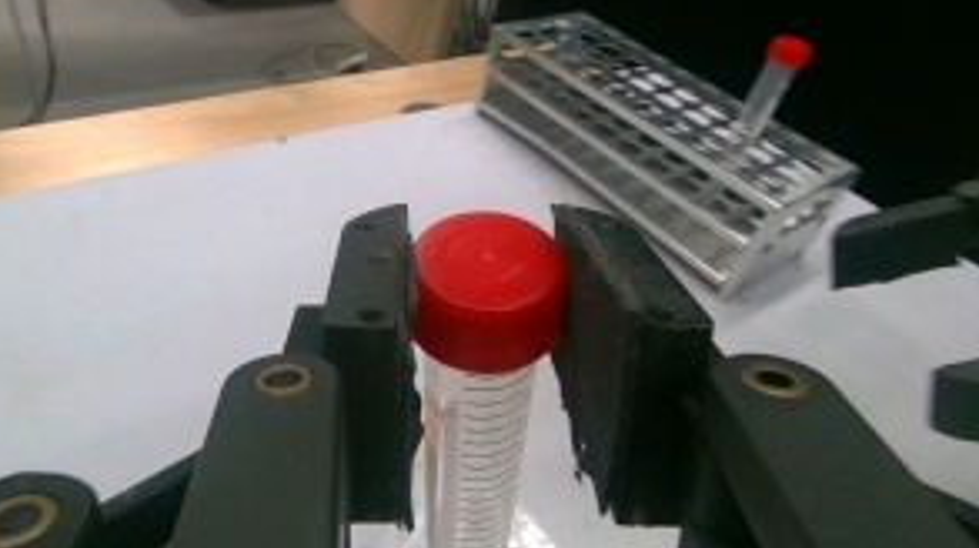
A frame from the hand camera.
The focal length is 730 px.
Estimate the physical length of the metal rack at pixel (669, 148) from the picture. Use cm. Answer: ~24.8 cm
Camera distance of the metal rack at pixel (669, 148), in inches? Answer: ~18.9 in
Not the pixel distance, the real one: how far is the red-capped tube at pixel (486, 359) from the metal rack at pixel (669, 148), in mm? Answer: ~426 mm
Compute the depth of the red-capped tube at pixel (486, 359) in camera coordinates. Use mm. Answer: ~96 mm
